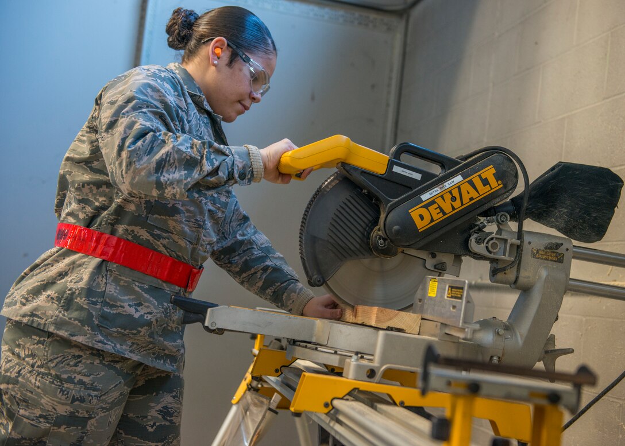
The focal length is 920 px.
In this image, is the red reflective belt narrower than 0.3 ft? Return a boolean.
True
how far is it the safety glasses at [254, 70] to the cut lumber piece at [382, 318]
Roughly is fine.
2 ft.
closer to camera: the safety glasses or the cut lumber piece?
The cut lumber piece.
